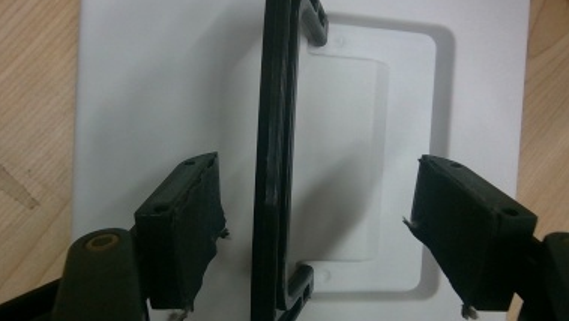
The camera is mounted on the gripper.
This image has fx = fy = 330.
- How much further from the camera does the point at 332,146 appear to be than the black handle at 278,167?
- approximately 5.4cm
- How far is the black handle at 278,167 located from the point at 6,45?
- approximately 13.9cm
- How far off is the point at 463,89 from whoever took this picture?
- approximately 13.7cm
